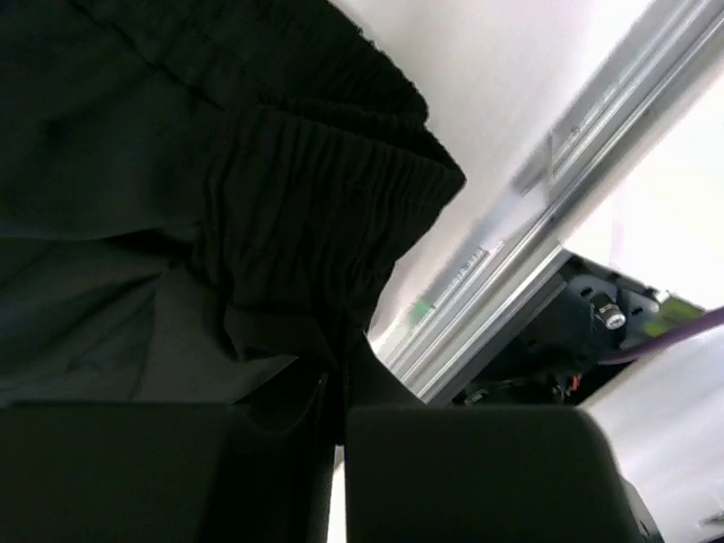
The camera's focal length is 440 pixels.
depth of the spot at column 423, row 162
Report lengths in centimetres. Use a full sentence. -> The distance between the lens and the spot at column 423, row 162 is 12.6 centimetres.
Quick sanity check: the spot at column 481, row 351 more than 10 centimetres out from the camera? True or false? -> true
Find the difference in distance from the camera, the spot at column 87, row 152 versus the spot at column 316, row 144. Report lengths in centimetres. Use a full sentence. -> The distance from the camera to the spot at column 87, row 152 exceeds that to the spot at column 316, row 144 by 2.7 centimetres.
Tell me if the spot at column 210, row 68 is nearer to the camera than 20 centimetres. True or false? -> true
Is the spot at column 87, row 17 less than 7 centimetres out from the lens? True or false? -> false
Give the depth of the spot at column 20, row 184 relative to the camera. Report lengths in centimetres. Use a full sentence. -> The z-distance from the camera to the spot at column 20, row 184 is 14.3 centimetres.
